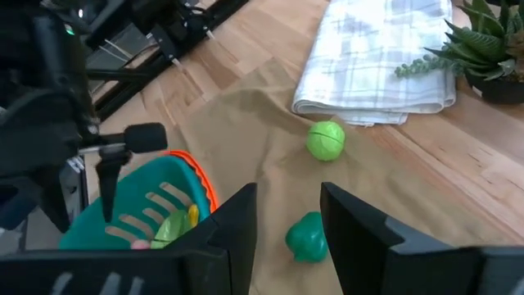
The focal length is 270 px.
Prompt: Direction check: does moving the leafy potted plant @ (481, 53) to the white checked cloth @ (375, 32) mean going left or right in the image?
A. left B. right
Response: A

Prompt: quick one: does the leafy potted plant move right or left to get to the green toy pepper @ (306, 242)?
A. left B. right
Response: A

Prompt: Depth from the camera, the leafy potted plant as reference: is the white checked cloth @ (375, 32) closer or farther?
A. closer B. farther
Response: B

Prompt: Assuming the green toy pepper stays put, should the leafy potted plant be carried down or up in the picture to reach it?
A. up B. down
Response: B

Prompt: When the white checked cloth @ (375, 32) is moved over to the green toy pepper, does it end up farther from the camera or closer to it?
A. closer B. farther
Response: A

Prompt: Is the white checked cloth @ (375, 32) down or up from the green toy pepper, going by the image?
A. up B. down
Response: A

